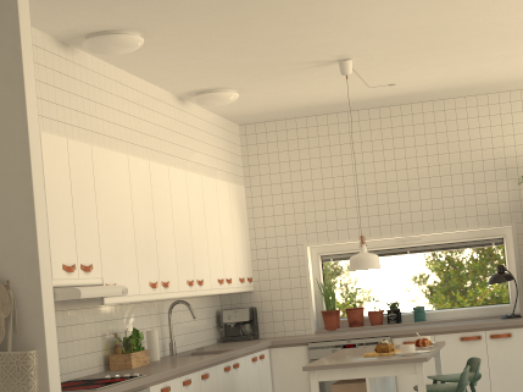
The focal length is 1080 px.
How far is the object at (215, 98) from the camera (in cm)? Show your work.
Endpoints: (190, 98), (239, 96)
Real span ≈ 37.3 cm
Span in pixels = √((239 − 190)² + (98 − 96)²) = 49 px
Distance = focal length × real span ÷ span in pixels = 1080 × 37.3 ÷ 49 = 822.1 cm
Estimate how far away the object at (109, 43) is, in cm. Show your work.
Endpoints: (82, 43), (143, 43)
Real span ≈ 35.3 cm
Span in pixels = 143 − 82 = 61 px
Distance = focal length × real span ÷ span in pixels = 1080 × 35.3 ÷ 61 = 625.0 cm
